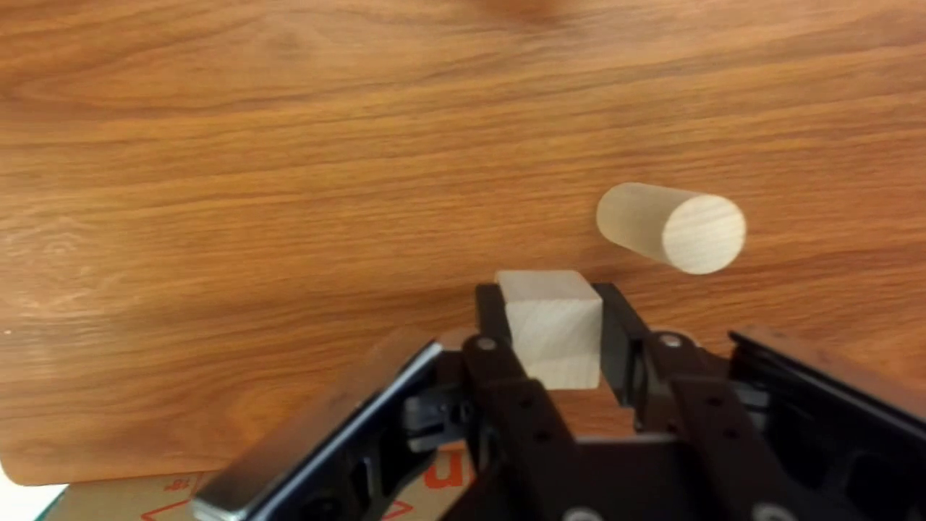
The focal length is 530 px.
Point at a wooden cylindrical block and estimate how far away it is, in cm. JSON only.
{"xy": [680, 226], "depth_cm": 20.0}
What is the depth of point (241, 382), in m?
0.29
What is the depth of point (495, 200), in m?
0.27
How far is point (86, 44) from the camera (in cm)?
24.8
